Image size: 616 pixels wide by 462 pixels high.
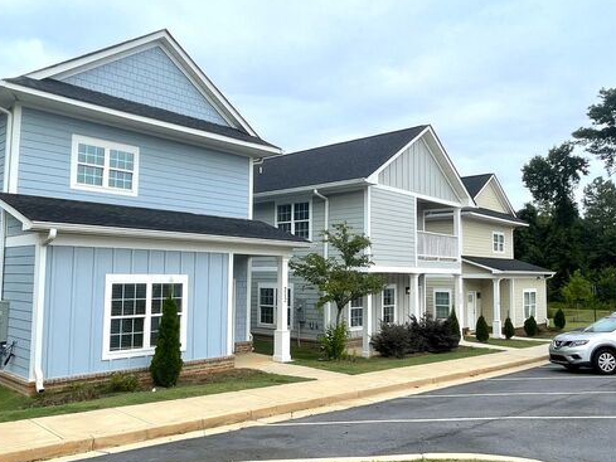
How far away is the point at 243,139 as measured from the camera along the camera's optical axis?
640 inches

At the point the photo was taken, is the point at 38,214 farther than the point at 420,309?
No

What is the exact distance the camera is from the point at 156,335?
12.7 m

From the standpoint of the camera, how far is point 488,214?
99.2ft

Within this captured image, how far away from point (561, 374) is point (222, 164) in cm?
1169

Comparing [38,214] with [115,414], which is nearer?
[115,414]

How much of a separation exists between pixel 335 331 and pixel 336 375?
341 centimetres

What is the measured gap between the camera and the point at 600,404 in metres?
10.4

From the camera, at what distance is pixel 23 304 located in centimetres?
1141

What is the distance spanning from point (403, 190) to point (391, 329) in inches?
228

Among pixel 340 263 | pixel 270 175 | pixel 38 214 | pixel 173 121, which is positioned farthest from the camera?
pixel 270 175

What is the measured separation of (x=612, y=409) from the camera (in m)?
9.88

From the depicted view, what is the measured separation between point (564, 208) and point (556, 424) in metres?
65.1

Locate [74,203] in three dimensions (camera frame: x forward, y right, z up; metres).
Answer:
(12.73, -5.48, 0.65)

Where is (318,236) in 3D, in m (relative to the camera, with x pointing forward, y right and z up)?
(20.90, 0.40, -0.20)

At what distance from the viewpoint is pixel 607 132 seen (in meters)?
54.7

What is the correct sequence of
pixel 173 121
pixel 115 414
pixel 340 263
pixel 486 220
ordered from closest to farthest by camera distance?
pixel 115 414, pixel 173 121, pixel 340 263, pixel 486 220

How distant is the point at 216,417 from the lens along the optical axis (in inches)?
348

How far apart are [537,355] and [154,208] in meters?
14.1

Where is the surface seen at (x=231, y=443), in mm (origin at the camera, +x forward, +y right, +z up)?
(7690, -1099, -3051)

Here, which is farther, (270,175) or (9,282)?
(270,175)

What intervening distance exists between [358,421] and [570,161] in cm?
6924

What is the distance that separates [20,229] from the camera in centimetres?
1183
